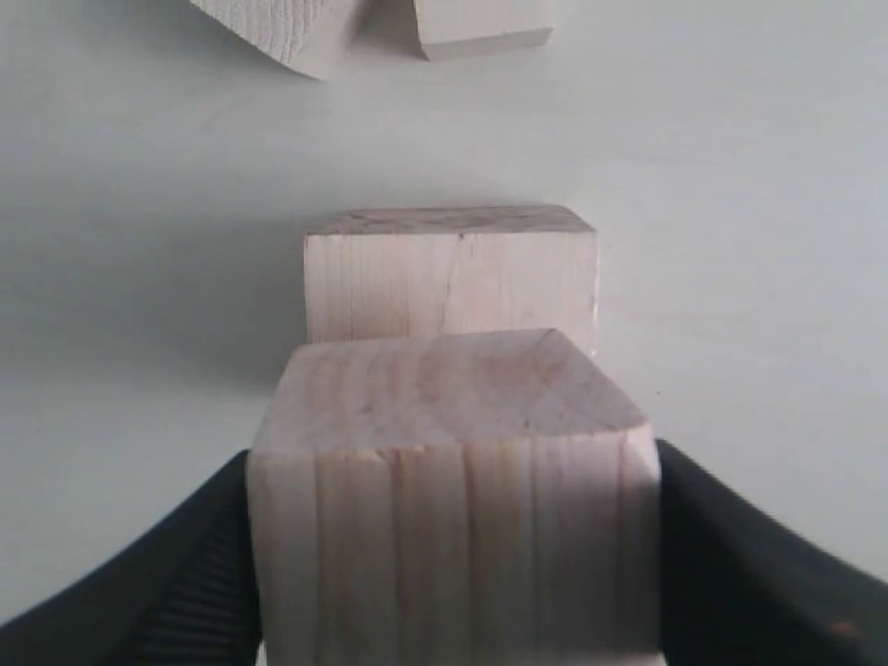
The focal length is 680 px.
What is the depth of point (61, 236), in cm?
27.2
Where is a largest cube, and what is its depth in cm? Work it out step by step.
Location: (454, 486)
Endpoints: (250, 499), (656, 497)
Apparent span = √((656 - 250)² + (499 - 497)²) = 406 px
Actual span ≈ 5.6 cm
Distance = focal length · actual span / apparent span = 680 · 5.6 / 406 = 9.4 cm
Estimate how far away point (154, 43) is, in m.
0.253
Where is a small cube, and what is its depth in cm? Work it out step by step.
Location: (423, 271)
Endpoints: (306, 269), (597, 281)
Apparent span = √((597 - 306)² + (281 - 269)²) = 291 px
Actual span ≈ 7.8 cm
Distance = focal length · actual span / apparent span = 680 · 7.8 / 291 = 18.2 cm
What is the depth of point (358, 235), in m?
0.184
